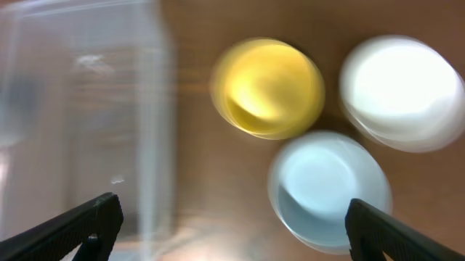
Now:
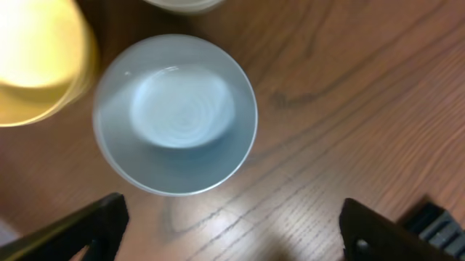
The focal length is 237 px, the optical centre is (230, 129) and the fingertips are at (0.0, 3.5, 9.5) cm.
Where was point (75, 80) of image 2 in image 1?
[282, 128]
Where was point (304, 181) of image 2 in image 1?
out of view
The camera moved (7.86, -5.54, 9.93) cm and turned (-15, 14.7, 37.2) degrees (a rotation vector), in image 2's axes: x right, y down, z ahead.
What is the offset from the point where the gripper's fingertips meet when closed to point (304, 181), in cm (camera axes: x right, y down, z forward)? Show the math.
Match in image 1: out of view, so can't triangulate
Depth ≈ 23.7 cm
Right of the camera = (x - centre x) · depth / focal length = (304 - 230) · 23.7 / 237 = 7.4 cm
Down from the camera = (y - centre y) · depth / focal length = (181 - 129) · 23.7 / 237 = 5.2 cm
From the fingertips = (right, down, depth) - fingertips = (7.4, 5.2, 23.7) - (0.0, 3.5, 9.5) = (7.4, 1.7, 14.2) cm
Would closing now pinch that exact spot? no
